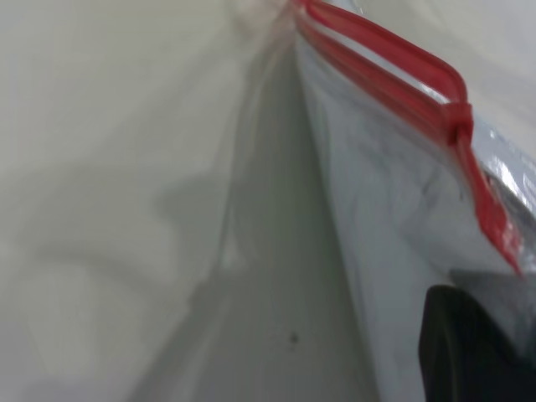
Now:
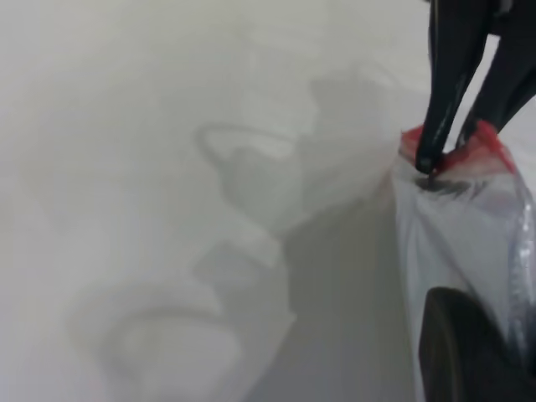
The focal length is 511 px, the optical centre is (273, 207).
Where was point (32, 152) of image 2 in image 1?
out of view
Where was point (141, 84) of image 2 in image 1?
out of view
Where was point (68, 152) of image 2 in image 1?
out of view
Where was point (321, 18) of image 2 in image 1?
out of view
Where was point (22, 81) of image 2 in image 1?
out of view
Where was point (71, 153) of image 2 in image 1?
out of view
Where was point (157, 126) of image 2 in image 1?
out of view
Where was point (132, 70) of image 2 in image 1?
out of view
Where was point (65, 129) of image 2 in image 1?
out of view
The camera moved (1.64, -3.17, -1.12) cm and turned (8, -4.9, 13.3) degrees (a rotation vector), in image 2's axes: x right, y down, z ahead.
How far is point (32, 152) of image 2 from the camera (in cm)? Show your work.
In image 1: out of view, so can't triangulate
Estimated depth ≈ 28.4 cm
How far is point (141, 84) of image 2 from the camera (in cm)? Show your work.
In image 1: out of view, so can't triangulate
Estimated depth ≈ 35.8 cm
